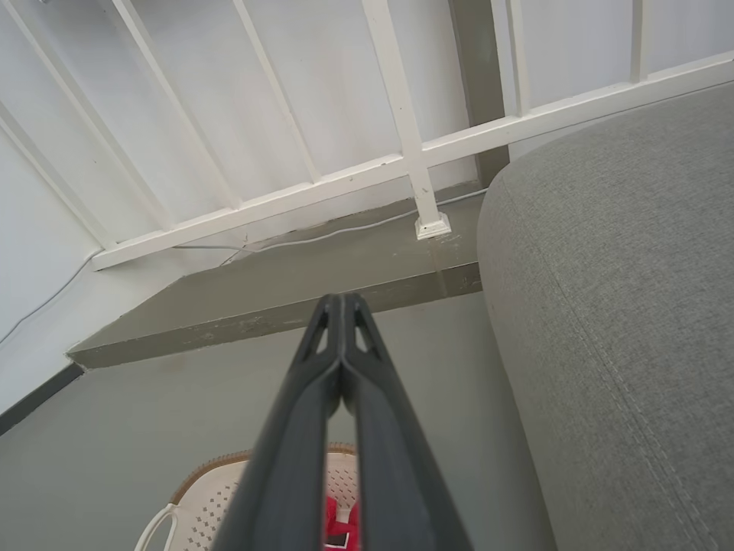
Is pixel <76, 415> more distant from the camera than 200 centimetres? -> no
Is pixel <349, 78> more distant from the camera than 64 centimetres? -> yes
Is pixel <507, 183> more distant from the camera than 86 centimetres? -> no
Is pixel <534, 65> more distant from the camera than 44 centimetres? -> yes
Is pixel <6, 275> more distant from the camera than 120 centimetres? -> no
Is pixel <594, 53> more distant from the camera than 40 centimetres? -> yes
